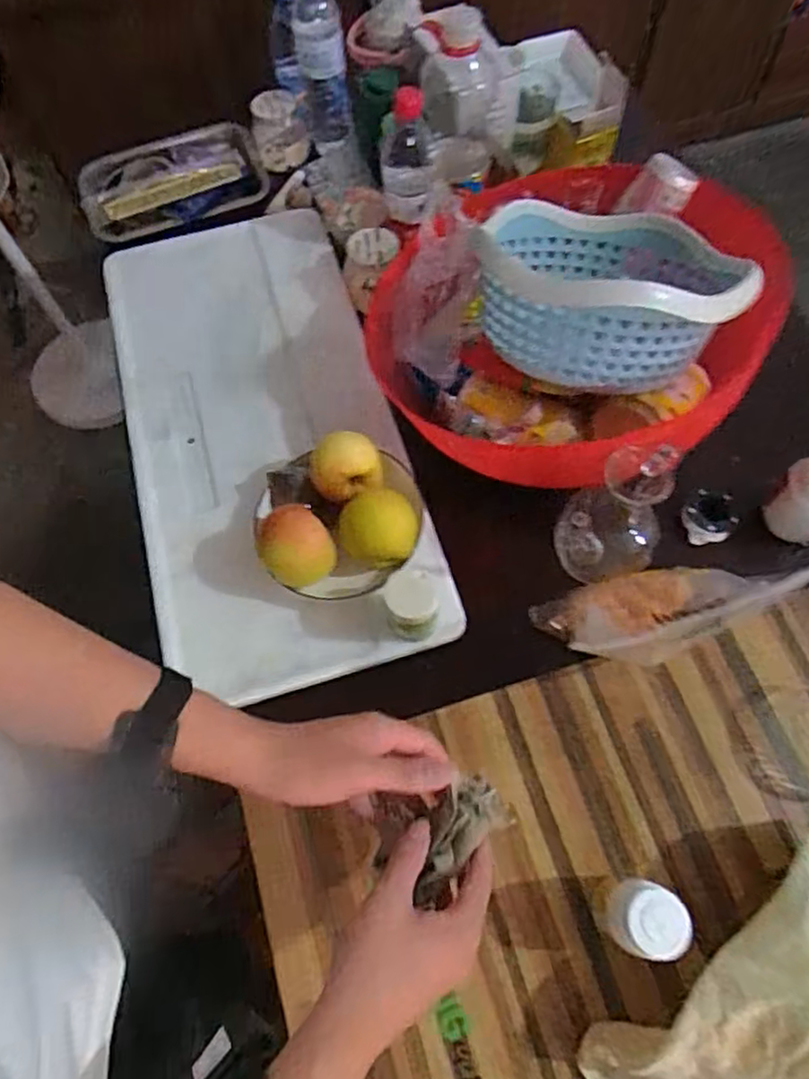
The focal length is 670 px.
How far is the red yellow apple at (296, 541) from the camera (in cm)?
65.4
